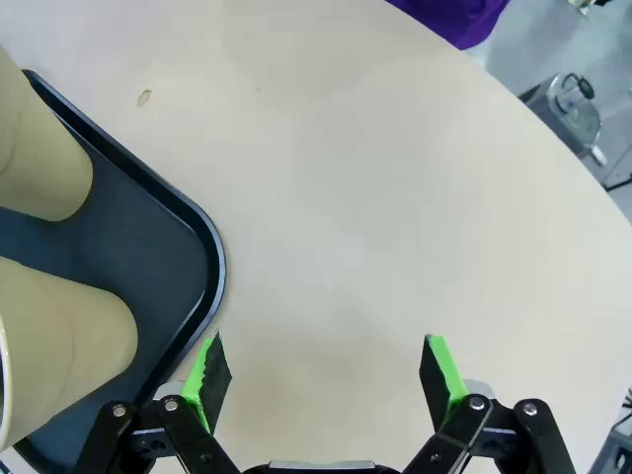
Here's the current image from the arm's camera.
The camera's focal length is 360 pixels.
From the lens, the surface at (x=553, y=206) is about 29.4 centimeters away.
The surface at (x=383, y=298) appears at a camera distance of 25.8 centimeters.
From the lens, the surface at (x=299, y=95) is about 27.4 centimeters away.
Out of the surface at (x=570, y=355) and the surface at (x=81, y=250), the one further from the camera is the surface at (x=570, y=355).
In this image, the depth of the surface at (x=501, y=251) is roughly 27.8 centimeters.
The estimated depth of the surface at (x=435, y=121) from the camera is 28.8 centimeters.
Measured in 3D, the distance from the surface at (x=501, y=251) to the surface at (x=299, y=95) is 21.2 centimeters.
